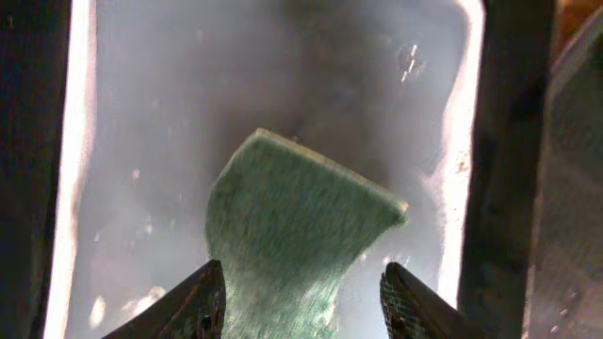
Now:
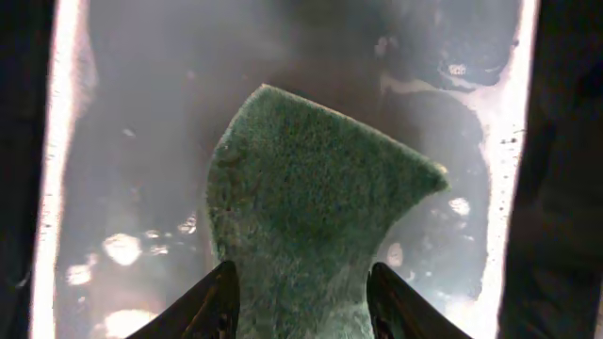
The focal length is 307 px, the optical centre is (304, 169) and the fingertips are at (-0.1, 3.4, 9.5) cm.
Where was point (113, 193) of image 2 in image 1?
[120, 205]
